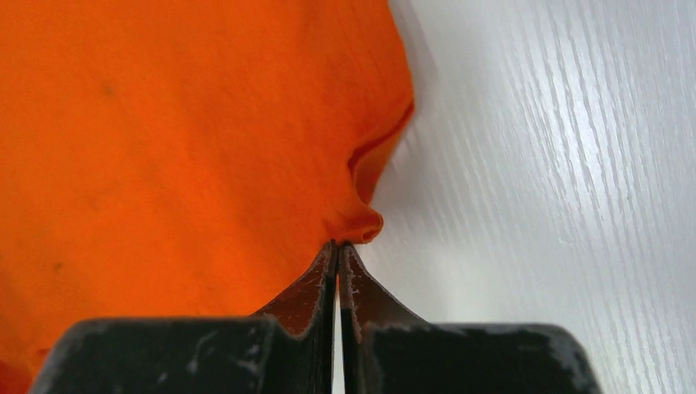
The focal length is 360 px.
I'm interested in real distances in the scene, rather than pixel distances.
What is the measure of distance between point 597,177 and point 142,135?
0.732ft

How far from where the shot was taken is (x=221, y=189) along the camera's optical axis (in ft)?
0.633

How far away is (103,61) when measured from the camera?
0.191m

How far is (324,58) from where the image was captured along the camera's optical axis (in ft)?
0.497

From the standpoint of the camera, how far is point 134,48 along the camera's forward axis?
18.2cm

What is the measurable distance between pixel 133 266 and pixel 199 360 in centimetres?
24.7

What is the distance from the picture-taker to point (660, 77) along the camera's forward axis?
11.9 centimetres

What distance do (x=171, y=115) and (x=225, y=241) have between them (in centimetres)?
7.5

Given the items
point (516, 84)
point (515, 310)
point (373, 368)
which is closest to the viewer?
point (373, 368)

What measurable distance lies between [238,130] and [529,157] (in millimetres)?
134

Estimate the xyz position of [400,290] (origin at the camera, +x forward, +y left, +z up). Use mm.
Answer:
(178, -26, -46)

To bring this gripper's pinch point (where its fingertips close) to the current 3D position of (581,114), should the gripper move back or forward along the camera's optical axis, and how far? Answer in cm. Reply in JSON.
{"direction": "back", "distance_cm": 2.0}

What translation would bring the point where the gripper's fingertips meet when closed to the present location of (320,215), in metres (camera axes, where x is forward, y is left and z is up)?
(0.029, 0.010, 0.012)

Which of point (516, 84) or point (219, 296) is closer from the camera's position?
point (516, 84)

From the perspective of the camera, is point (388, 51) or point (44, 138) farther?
point (44, 138)

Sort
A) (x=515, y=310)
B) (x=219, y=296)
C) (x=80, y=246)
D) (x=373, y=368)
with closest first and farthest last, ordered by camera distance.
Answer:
(x=373, y=368)
(x=515, y=310)
(x=219, y=296)
(x=80, y=246)

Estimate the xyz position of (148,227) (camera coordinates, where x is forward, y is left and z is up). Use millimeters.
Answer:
(221, 125, -18)

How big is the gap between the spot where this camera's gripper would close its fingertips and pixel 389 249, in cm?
3.4

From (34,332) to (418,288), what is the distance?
1.142 ft

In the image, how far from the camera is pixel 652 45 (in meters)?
0.117

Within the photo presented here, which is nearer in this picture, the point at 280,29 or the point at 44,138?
the point at 280,29

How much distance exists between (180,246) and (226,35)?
127 mm

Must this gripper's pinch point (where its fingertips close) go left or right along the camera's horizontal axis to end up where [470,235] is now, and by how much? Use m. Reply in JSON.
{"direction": "right", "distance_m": 0.058}

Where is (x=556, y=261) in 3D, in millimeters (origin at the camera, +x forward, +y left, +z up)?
(149, -88, -26)

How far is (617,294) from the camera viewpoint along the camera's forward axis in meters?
0.146

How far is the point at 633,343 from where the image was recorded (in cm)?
15.0

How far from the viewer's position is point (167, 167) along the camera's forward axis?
0.200 meters
